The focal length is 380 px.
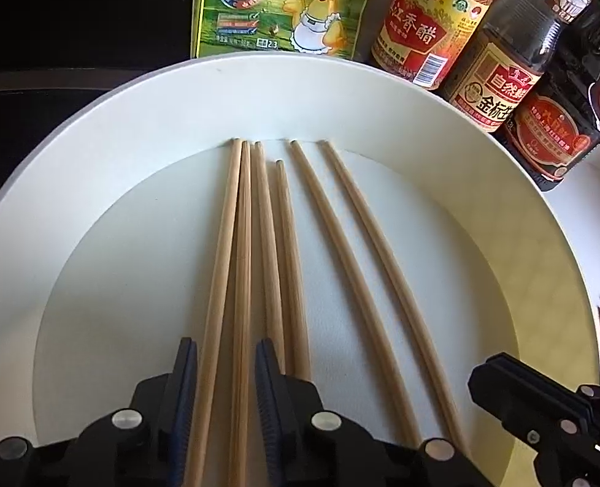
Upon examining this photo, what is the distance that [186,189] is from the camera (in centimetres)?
18.3

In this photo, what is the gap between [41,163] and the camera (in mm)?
113

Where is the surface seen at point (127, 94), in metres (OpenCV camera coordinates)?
(-0.068, -0.063, 0.134)

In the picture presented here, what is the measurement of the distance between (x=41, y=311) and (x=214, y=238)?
0.290 ft

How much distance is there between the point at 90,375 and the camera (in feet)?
0.434

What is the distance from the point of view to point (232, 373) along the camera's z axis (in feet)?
0.489

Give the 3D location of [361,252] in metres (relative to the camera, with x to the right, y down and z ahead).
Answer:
(0.033, 0.004, 0.196)

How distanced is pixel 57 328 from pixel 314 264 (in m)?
0.124

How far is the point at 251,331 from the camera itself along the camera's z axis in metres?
0.160

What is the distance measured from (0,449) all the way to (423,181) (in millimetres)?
238

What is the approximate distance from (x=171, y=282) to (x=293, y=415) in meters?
0.098

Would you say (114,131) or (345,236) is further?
(345,236)

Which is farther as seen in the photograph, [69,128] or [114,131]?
[114,131]

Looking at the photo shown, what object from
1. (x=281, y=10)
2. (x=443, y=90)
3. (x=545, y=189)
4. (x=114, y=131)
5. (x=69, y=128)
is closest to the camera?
(x=69, y=128)

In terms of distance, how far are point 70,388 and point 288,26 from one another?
273 mm

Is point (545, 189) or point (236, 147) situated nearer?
point (236, 147)

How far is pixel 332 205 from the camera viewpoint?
203 millimetres

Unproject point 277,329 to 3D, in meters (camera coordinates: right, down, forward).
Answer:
(-0.009, 0.037, 0.159)

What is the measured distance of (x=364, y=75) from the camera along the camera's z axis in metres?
0.181

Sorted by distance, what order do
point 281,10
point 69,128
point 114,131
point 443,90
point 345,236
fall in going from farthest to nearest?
1. point 443,90
2. point 281,10
3. point 345,236
4. point 114,131
5. point 69,128

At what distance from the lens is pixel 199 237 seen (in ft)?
0.569

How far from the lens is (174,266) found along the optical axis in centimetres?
16.4

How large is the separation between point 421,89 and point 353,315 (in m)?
0.125
